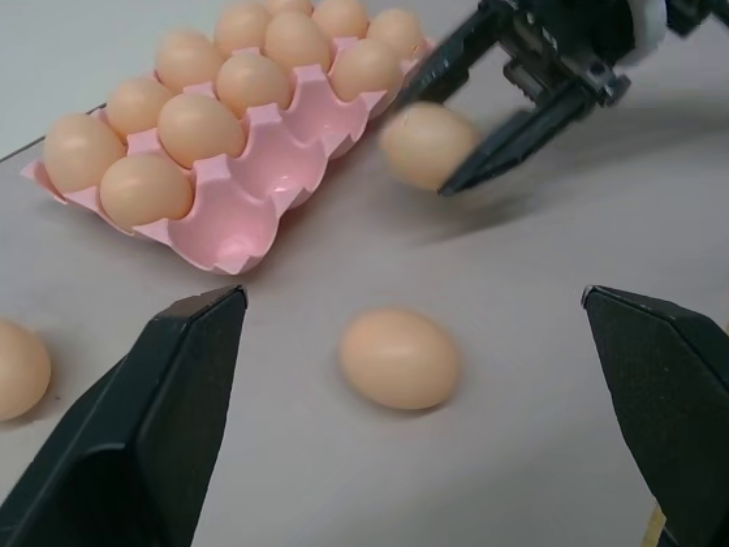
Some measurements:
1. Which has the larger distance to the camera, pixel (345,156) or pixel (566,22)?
Of the two, pixel (345,156) and pixel (566,22), the farther is pixel (345,156).
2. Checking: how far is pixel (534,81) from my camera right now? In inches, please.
The distance from the camera to pixel (534,81) comes out to 9.7 inches.
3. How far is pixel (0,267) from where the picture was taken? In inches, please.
Pixel (0,267) lies at roughly 9.7 inches from the camera.
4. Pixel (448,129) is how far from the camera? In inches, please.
The estimated depth of pixel (448,129) from the camera is 8.9 inches.
